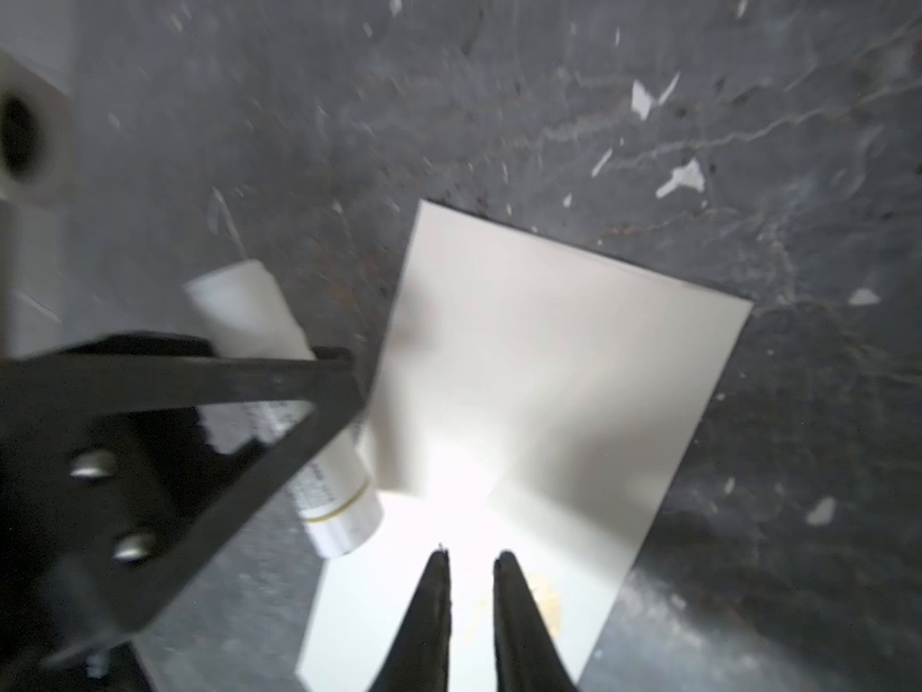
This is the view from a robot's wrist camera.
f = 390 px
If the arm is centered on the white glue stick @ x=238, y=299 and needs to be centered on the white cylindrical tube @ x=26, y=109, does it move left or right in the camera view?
left

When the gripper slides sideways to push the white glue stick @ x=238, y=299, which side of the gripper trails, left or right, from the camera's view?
right

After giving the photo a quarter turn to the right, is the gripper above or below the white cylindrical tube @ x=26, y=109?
below

